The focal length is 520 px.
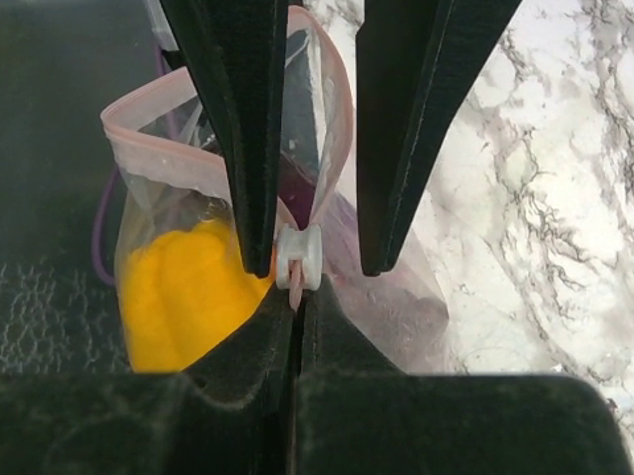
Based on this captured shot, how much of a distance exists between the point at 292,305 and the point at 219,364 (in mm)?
36

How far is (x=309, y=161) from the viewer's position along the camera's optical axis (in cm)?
51.0

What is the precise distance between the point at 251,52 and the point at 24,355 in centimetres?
44.1

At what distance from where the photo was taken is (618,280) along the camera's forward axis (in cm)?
44.2

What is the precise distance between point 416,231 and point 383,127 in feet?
1.214

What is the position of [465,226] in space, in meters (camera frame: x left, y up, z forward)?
(-0.136, 0.010, 0.471)

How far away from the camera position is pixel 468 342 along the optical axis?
42.5 cm

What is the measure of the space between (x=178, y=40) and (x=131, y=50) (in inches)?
20.38

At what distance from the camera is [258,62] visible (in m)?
0.086

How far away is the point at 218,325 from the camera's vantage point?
0.238m

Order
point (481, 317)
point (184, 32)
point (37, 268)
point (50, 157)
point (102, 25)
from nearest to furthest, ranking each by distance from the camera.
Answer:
1. point (184, 32)
2. point (481, 317)
3. point (37, 268)
4. point (50, 157)
5. point (102, 25)

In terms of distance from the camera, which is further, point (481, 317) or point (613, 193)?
point (613, 193)

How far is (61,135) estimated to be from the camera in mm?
531

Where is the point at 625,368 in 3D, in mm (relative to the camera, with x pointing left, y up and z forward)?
(-248, -106, 411)

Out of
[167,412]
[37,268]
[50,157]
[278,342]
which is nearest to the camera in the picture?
[167,412]

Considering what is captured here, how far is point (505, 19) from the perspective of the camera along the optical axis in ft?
0.283

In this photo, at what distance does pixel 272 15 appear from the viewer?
8.1cm

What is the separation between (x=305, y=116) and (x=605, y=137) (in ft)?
0.997

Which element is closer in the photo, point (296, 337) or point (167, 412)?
point (167, 412)

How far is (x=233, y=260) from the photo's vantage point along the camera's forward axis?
0.815 ft

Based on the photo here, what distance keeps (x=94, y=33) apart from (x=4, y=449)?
25.98 inches

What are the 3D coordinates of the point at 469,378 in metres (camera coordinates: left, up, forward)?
(-0.010, -0.009, 0.033)

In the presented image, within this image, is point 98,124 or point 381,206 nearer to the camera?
point 381,206
